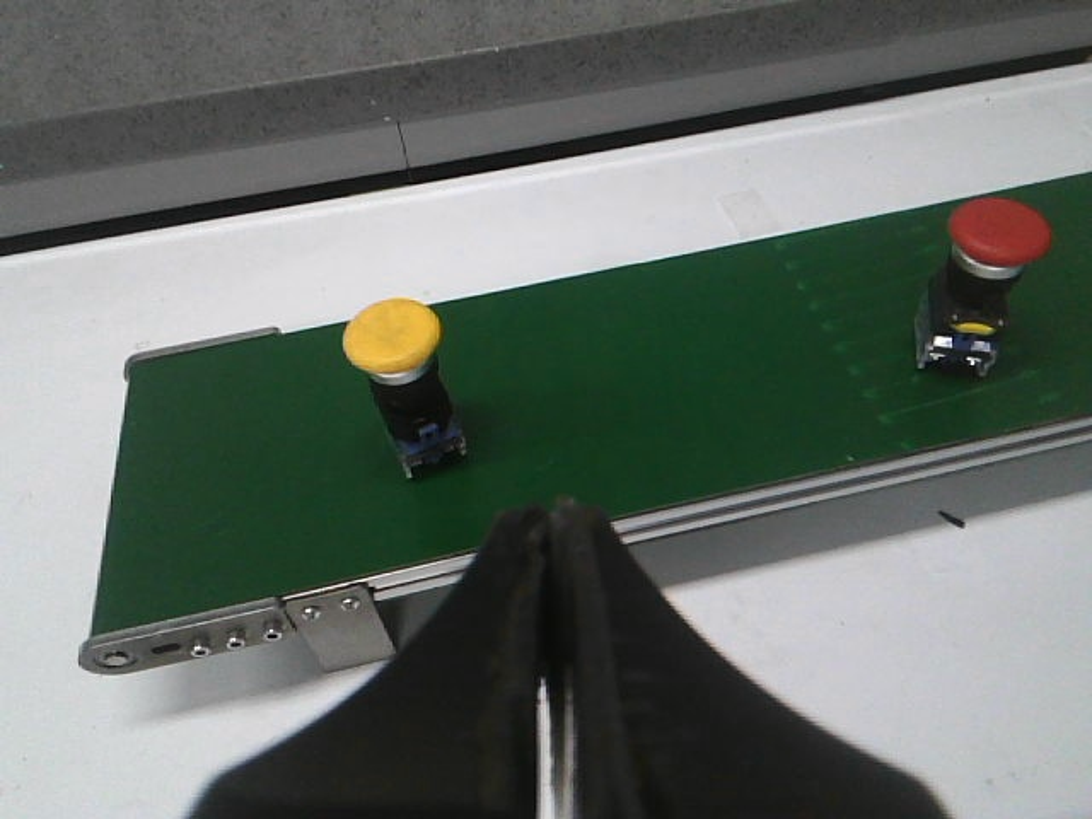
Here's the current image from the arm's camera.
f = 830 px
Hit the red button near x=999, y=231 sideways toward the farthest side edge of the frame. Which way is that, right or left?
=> left
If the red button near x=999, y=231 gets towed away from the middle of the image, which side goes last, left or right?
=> left
